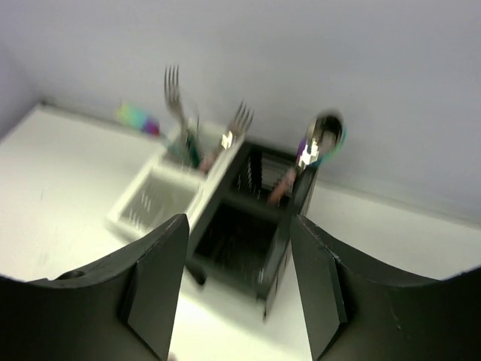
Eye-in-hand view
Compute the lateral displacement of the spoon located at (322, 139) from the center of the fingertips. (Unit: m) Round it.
It comes to 0.10 meters to the right.
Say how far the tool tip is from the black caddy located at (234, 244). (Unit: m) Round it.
About 0.30 meters.
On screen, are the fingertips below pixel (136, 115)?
Yes.
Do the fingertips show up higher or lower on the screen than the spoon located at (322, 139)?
In the 2D image, the fingertips appear lower than the spoon located at (322, 139).
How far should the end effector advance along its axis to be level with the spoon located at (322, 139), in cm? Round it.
The spoon located at (322, 139) is 18 centimeters ahead.
